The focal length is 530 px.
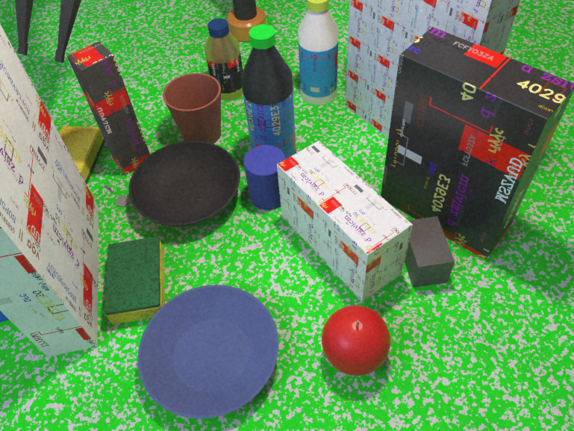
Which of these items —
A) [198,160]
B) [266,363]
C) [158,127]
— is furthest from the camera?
[158,127]

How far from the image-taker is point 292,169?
618 millimetres

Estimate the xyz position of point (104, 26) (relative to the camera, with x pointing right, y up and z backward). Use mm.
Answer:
(-343, 356, -1002)

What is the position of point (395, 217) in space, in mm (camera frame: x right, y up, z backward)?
(116, -2, -567)

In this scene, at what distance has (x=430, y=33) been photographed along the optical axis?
55.2cm

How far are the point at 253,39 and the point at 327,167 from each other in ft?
0.552

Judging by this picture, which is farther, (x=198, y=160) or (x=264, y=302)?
(x=198, y=160)

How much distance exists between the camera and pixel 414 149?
1.990 ft

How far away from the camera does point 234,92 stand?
0.843 meters

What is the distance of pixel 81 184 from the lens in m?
0.671

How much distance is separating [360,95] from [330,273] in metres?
0.287

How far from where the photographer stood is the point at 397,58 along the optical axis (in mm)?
672

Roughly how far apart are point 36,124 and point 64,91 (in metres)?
0.374

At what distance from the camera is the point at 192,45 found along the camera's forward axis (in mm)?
951

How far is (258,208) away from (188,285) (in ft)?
0.466

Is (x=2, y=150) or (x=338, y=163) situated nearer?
(x=2, y=150)

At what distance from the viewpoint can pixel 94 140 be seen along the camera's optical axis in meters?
0.774
